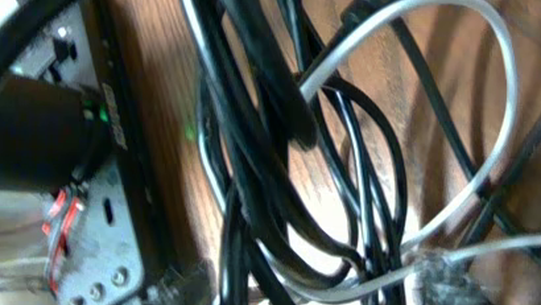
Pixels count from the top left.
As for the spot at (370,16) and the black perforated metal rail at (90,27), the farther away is the black perforated metal rail at (90,27).
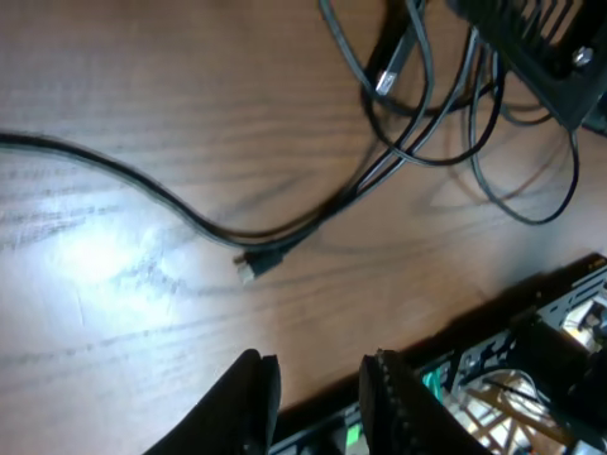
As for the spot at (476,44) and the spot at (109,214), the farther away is the spot at (476,44).
